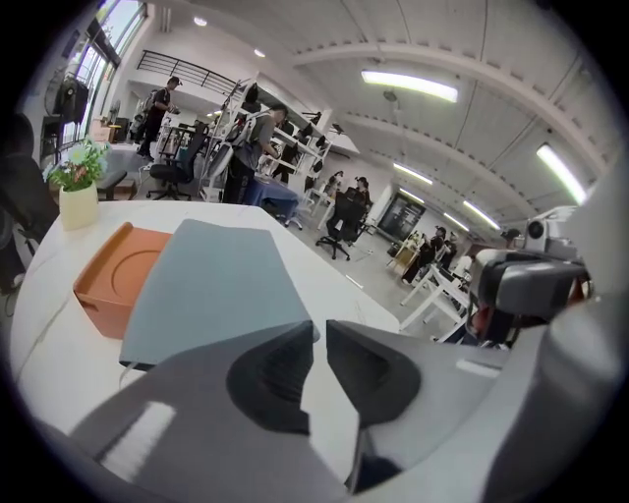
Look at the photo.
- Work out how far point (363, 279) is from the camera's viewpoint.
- 2.27 metres
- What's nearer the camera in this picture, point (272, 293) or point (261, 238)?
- Point (272, 293)
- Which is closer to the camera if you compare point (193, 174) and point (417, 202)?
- Point (193, 174)
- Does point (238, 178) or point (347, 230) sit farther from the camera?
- Point (347, 230)
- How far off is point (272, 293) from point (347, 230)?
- 2.19 metres
